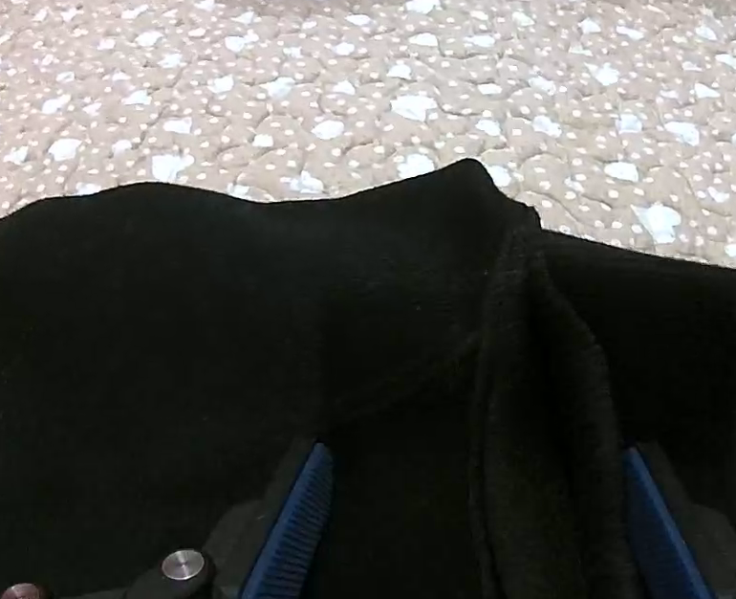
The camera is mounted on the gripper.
estimated depth of the spot at pixel (450, 310) (cm): 12
estimated depth of the spot at pixel (594, 486) (cm): 10
estimated depth of the spot at pixel (171, 532) (cm): 11
estimated depth of the spot at pixel (111, 365) (cm): 12
estimated depth of the spot at pixel (344, 29) (cm): 26
estimated depth of the spot at pixel (202, 343) (cm): 12
the spot at pixel (433, 157) z distance from camera (cm): 20
straight-line distance the spot at pixel (111, 365) to the spot at pixel (344, 29) (cm): 20
